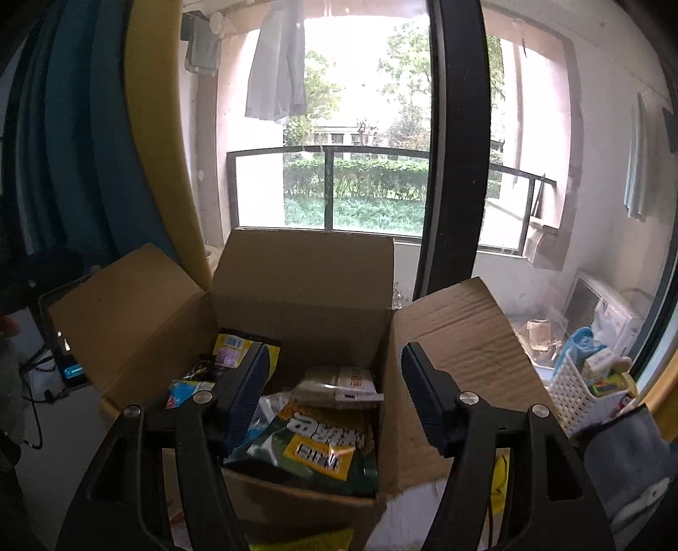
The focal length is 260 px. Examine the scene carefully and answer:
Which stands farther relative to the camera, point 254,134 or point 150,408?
point 254,134

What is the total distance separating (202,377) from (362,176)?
5.384 feet

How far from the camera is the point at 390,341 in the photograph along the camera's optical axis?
0.958 feet

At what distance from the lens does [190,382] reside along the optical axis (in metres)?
0.248

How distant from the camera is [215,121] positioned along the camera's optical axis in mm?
1441

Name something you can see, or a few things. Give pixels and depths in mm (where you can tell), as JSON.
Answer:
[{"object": "yellow pack", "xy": [297, 543]}, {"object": "pale clear pack", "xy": [339, 382]}, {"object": "open cardboard box", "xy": [305, 276], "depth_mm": 357}]

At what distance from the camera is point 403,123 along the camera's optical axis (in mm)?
1468

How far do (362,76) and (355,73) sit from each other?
56 millimetres

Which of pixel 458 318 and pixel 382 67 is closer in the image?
pixel 458 318

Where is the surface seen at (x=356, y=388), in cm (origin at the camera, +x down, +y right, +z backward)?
(12.0, 2.3, -26.2)

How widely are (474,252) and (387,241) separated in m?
0.128

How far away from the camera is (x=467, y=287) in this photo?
26.5 cm

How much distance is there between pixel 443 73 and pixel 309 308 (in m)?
0.363

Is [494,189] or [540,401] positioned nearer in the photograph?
[540,401]

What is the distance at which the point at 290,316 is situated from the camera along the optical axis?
1.152 feet

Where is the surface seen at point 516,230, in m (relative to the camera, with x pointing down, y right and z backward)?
(-0.356, 1.394, -1.623)

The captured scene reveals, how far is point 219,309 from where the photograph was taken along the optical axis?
0.366 m

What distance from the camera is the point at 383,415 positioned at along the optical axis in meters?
0.232
